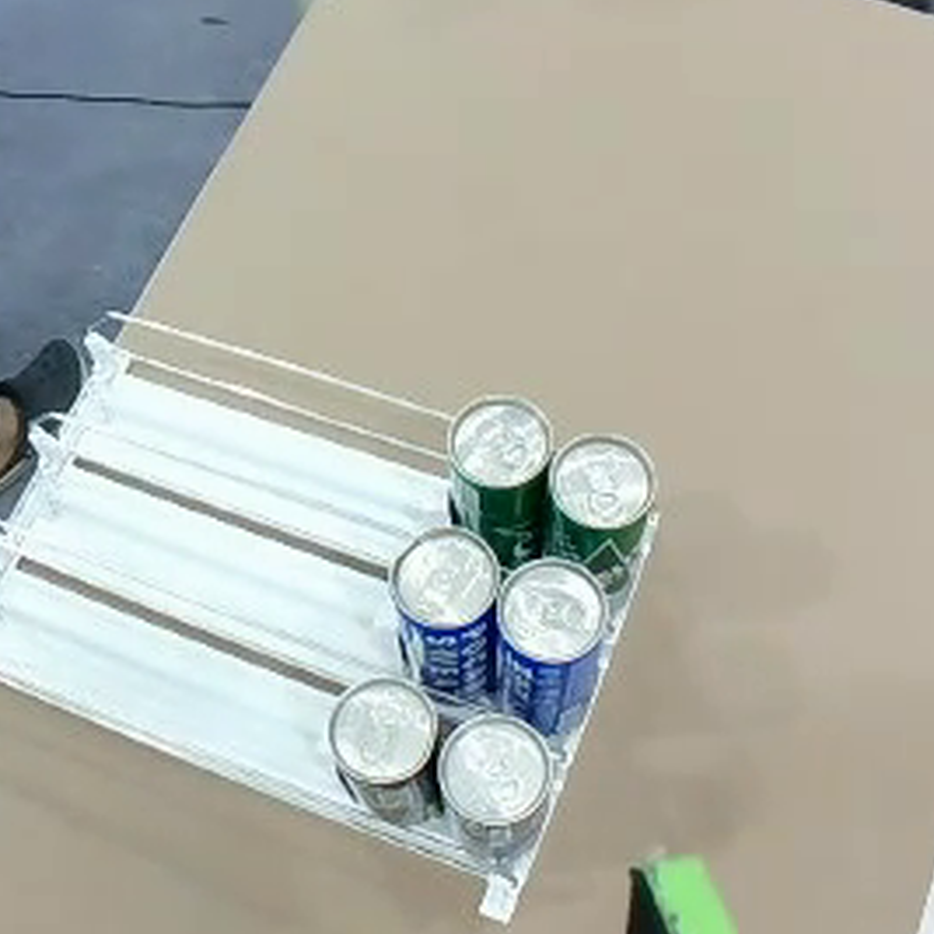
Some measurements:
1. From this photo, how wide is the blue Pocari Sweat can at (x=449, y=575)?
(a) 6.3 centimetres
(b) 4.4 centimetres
b
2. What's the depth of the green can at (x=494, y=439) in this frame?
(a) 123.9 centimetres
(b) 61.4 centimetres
b
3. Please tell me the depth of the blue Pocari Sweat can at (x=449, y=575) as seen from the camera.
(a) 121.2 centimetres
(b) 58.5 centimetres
b
